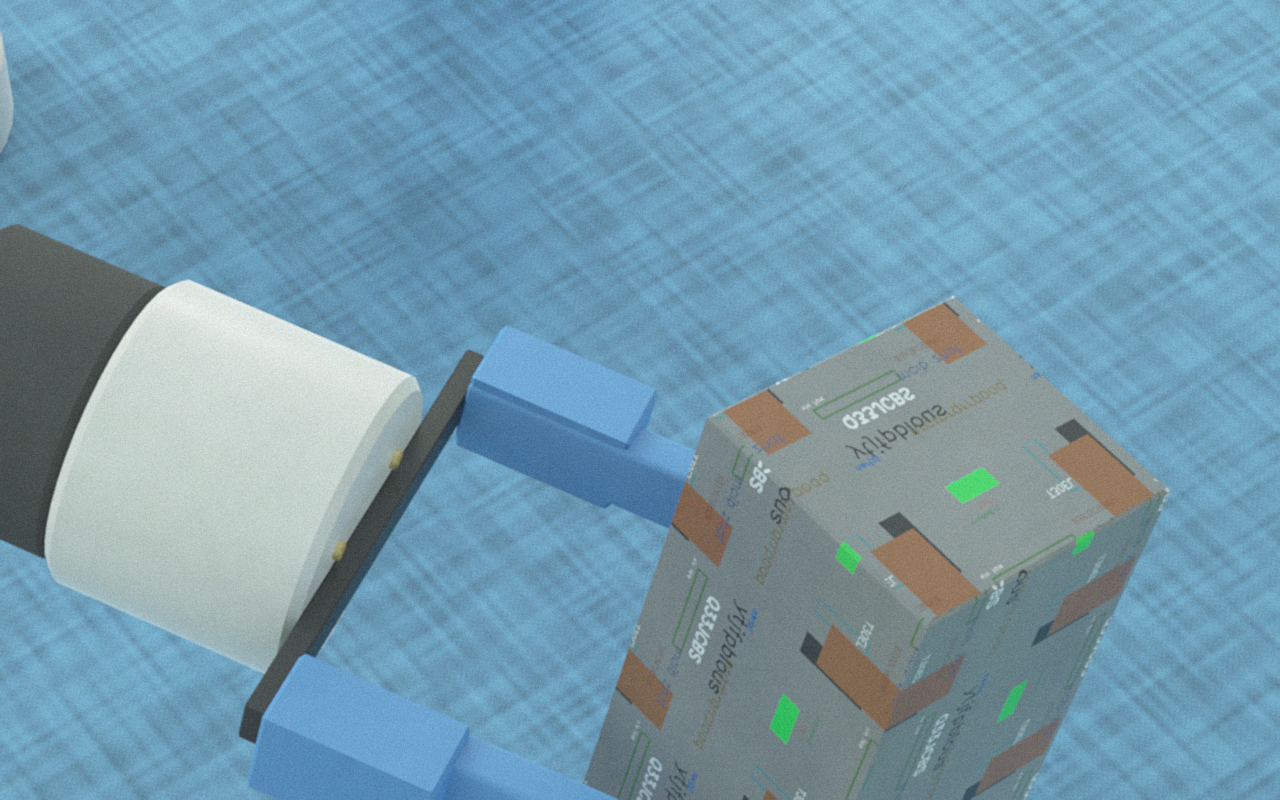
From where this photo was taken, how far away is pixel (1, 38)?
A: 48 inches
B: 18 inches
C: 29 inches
A
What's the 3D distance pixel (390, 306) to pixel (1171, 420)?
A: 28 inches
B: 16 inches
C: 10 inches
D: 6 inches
C
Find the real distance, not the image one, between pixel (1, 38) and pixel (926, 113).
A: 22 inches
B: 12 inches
B
